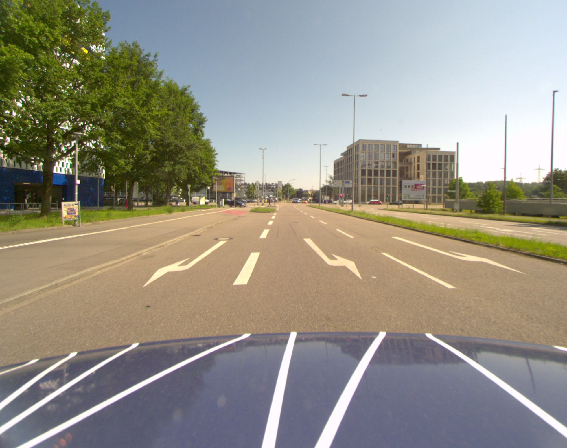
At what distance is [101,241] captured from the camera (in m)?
10.3

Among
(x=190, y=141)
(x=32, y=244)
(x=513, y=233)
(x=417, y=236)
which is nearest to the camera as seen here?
(x=32, y=244)

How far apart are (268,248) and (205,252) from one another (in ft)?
6.83

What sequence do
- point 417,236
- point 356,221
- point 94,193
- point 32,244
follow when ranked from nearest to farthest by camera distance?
1. point 32,244
2. point 417,236
3. point 356,221
4. point 94,193

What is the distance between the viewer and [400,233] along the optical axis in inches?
482

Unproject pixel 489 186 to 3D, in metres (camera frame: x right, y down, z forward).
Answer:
(25.91, -4.69, 31.58)

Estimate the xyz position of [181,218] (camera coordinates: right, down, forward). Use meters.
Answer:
(-8.20, -0.56, 21.89)

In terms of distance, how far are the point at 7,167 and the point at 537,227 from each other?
47.4 m

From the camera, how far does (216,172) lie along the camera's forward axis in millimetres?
50230

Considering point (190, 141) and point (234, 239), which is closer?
point (234, 239)

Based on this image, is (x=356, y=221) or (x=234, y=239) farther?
(x=356, y=221)

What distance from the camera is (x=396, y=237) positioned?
10911mm

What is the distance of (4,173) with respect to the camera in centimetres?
2822

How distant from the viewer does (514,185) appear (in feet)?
193

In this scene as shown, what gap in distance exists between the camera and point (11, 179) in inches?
1144

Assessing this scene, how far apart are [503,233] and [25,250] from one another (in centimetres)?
1995

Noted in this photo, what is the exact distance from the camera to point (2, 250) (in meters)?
8.18

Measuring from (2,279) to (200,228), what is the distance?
9.51 m

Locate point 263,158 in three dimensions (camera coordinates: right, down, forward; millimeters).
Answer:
(-4851, -16557, 64788)

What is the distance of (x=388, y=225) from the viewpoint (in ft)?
50.9

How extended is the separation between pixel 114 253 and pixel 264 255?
455cm

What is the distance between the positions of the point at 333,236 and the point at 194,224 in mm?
9538
